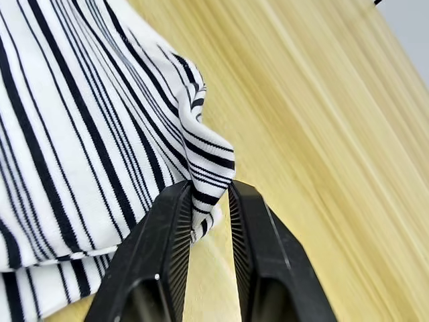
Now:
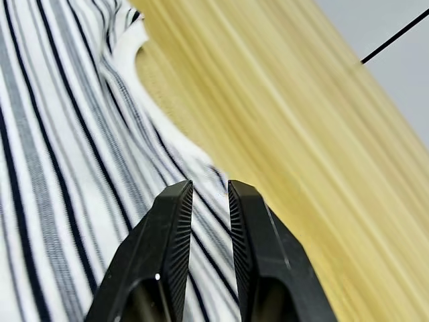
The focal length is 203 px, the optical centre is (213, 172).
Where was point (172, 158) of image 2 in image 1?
[136, 55]
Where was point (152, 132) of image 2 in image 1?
[112, 24]
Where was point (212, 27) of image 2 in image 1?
out of view
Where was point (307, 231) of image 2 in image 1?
[289, 149]
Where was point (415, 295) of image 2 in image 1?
[400, 222]
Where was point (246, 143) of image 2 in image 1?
[226, 55]
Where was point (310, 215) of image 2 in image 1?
[294, 135]
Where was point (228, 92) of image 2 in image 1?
out of view
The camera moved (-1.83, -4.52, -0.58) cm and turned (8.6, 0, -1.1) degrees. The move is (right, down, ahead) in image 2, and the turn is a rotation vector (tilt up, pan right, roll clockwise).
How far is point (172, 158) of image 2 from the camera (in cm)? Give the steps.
In image 1: (136, 55)
Lens distortion: small
Corrected for the turn = (136, 55) rotated by (-8.6, 0, 1.1) degrees = (143, 91)
Shift in y = 91 − 158 = -67 px
Pixels from centre = 91 − 172 = -81 px
Depth = (focal length × move down − pixels from centre × move ahead) / shift = (203 × (-4.52) − (-81) × (-0.58)) / (-67) = (-917.56 − 46.98) / (-67) = -964.54 / (-67) = 14.4 cm
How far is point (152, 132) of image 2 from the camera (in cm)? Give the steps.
In image 1: (112, 24)
Lens distortion: small
Corrected for the turn = (112, 24) rotated by (-8.6, 0, 1.1) degrees = (123, 65)
Shift in y = 65 − 132 = -67 px
Pixels from centre = 65 − 172 = -107 px
Depth = (focal length × move down − pixels from centre × move ahead) / shift = (203 × (-4.52) − (-107) × (-0.58)) / (-67) = (-917.56 − 62.06) / (-67) = -979.62 / (-67) = 14.6 cm
